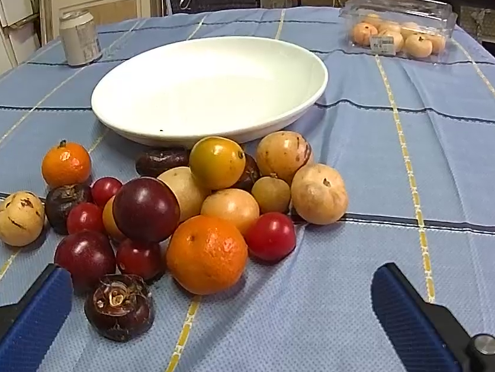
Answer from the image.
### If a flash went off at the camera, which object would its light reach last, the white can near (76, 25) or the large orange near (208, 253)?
The white can

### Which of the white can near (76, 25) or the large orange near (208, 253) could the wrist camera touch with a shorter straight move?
The large orange

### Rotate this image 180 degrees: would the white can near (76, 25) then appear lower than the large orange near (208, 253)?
Yes

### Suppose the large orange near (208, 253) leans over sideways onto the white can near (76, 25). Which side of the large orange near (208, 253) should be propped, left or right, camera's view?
Left

